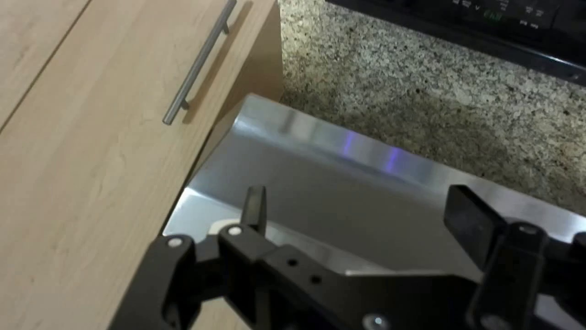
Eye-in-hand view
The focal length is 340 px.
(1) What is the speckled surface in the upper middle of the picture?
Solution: A granite-style countertop
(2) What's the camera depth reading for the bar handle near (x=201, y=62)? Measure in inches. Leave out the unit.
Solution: 17.0
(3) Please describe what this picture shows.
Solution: The picture shows a kitchen seen from a gripper-mounted camera, with black gripper fingers in front of a shiny metal surface, light wooden cabinetry to the left, and a speckled counter with a black panel behind.
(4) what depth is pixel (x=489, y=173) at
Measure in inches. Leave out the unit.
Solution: 29.5
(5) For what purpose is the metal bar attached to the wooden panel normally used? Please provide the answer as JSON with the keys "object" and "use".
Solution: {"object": "metal bar handle", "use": "pulling a cabinet door or drawer open and pushing it closed"}
